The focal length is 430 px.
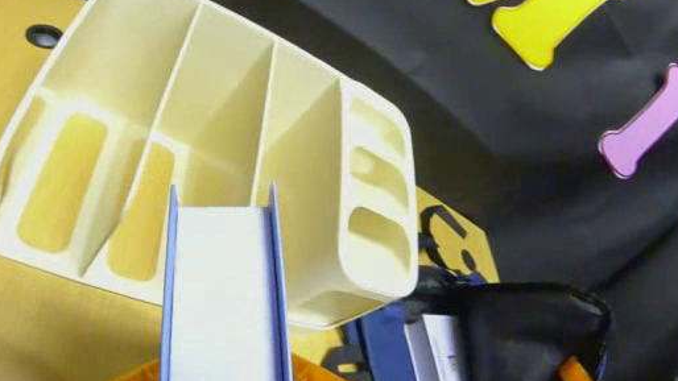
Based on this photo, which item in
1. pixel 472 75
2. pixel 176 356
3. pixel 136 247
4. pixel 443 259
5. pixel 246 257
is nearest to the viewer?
pixel 176 356

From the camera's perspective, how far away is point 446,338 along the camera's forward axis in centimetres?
50.5

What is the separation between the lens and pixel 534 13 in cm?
57.2

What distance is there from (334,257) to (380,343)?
0.20m

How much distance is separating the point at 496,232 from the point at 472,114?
382mm

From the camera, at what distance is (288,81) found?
1.313 feet

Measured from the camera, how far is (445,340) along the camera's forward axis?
1.641ft

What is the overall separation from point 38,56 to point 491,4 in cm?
63.2

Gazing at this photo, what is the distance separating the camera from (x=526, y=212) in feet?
3.00

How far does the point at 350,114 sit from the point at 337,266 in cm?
18.7

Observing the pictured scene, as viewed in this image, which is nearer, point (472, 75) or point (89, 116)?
point (89, 116)

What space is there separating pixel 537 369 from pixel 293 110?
0.47 m

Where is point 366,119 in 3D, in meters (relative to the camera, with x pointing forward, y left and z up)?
(0.430, -0.030, 0.083)

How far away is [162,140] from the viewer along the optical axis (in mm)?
418

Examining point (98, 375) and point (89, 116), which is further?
point (89, 116)

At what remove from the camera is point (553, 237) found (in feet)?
3.11

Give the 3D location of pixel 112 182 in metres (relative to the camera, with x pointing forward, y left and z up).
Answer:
(0.331, 0.199, 0.008)

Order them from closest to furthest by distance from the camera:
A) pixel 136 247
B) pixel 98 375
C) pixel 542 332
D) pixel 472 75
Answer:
pixel 98 375
pixel 136 247
pixel 542 332
pixel 472 75

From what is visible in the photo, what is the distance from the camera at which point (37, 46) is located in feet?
1.17

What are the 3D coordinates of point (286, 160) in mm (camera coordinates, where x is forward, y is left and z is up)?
(425, 53, 35)

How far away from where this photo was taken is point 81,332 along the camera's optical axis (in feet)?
0.79

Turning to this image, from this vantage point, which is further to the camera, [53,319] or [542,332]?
[542,332]

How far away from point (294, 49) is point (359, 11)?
246 mm
